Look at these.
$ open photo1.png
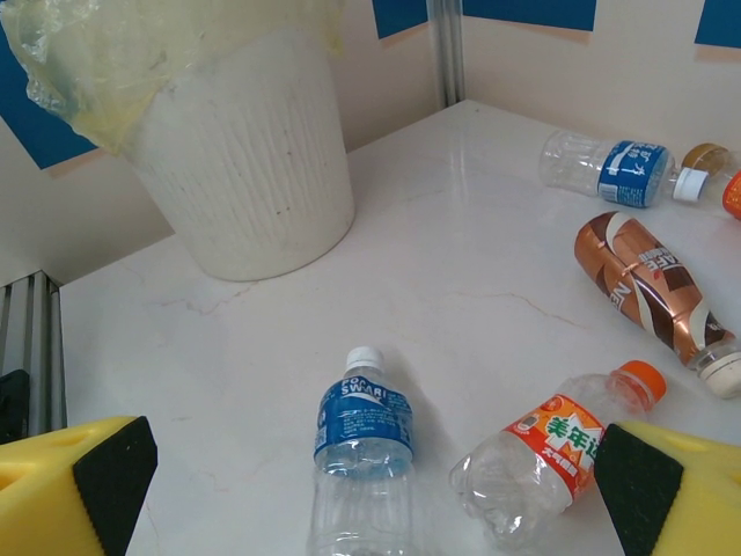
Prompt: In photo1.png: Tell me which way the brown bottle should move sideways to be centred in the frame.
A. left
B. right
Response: A

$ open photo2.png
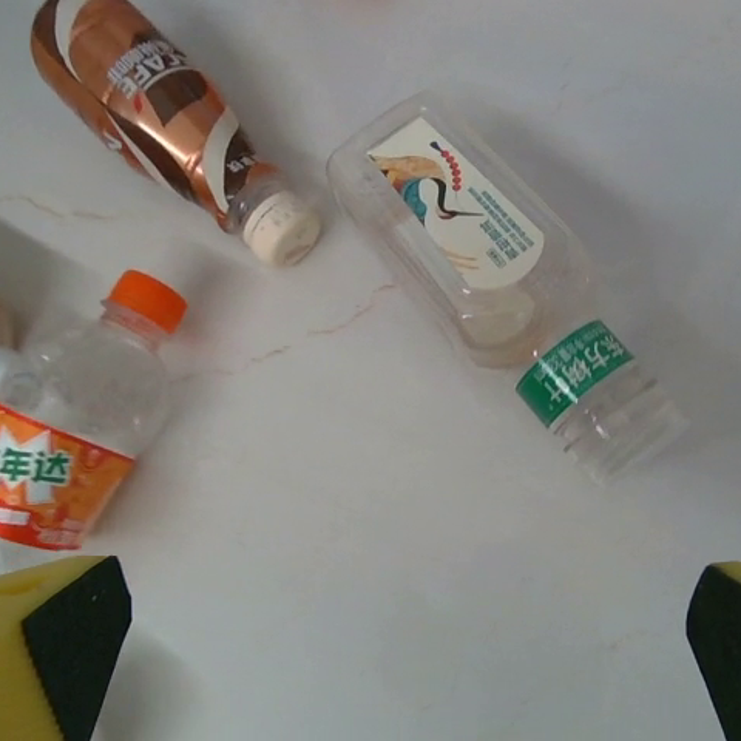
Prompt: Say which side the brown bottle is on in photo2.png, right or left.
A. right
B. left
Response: B

